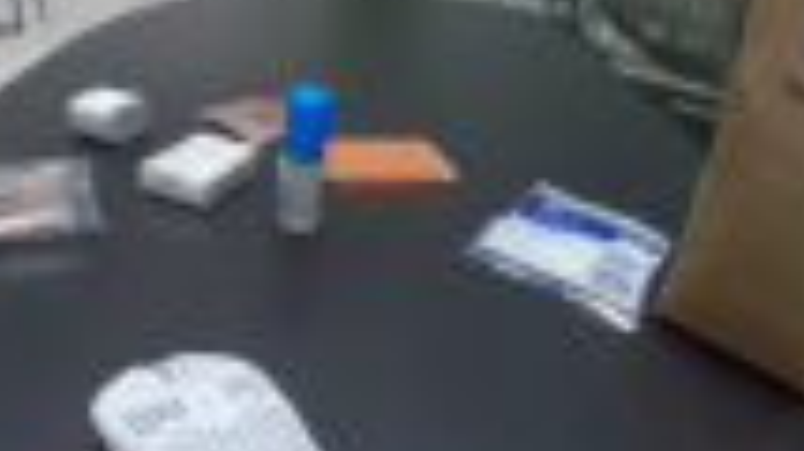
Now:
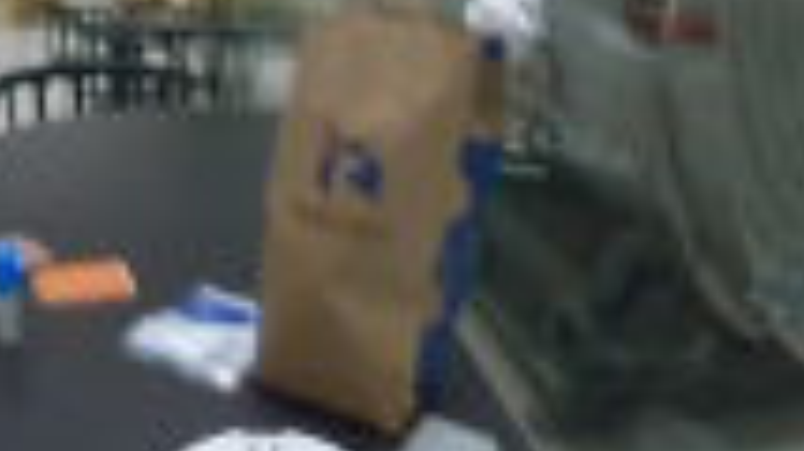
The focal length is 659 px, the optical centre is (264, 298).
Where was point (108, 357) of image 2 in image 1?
[452, 262]
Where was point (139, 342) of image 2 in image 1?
[497, 246]
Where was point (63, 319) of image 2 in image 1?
[368, 206]
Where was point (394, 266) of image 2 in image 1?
out of view
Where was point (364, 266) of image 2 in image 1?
out of view
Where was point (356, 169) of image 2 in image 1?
out of view
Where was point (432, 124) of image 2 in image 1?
out of view
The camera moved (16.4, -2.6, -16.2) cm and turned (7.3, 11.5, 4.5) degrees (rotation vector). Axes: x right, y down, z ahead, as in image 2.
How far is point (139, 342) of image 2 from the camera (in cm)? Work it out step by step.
Match in image 1: (497, 246)
Lens distortion: too large to triangulate
Depth ≈ 55.0 cm
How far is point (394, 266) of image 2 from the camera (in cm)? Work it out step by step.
Match in image 1: out of view, so can't triangulate
Depth ≈ 42.3 cm
